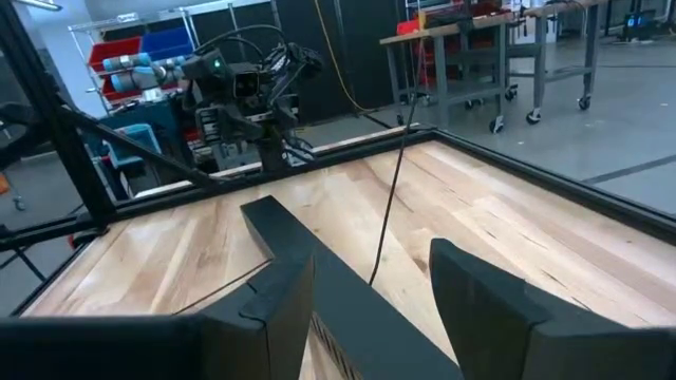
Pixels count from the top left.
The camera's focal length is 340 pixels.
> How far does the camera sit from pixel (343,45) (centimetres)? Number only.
371
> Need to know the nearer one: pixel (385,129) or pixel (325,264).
pixel (325,264)
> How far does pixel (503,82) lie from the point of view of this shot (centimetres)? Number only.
310
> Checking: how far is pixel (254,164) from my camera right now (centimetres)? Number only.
81
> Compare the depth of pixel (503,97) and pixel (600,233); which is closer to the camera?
pixel (600,233)
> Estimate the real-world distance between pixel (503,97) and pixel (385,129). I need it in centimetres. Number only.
115
